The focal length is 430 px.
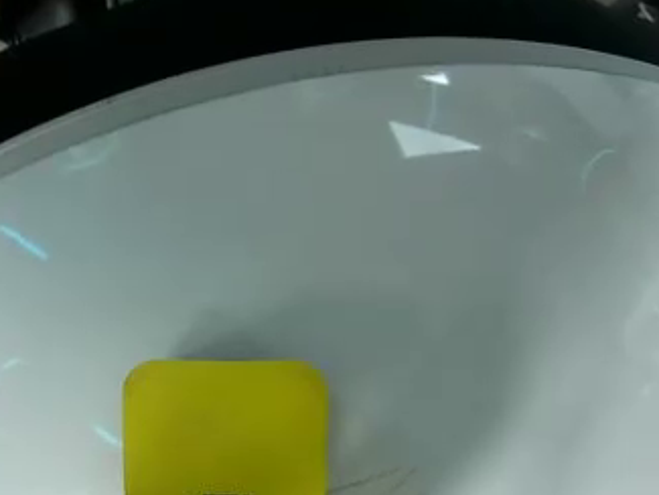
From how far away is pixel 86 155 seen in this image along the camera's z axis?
129mm

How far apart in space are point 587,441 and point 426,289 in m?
0.090

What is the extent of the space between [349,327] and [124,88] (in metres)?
0.117

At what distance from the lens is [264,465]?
0.081 m

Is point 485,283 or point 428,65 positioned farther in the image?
point 428,65

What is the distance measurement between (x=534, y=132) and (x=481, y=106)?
1.04 inches

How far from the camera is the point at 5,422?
97 mm

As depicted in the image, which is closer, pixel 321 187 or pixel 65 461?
pixel 65 461

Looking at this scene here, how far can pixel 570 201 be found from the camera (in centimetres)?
16.0

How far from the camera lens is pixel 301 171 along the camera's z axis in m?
0.139

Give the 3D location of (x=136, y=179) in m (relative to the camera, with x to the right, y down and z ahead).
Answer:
(-0.061, -0.024, 0.129)

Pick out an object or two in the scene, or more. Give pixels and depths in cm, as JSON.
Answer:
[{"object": "yellow eraser", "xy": [226, 459], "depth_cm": 7.9}]

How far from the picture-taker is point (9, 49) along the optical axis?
14.2 centimetres

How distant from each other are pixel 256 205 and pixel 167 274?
35 mm

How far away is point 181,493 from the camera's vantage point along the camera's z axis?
74 mm

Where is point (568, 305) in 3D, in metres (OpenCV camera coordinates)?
(0.093, 0.016, 0.145)

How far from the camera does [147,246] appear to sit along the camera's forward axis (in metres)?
0.123

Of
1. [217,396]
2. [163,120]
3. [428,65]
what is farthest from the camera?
[428,65]
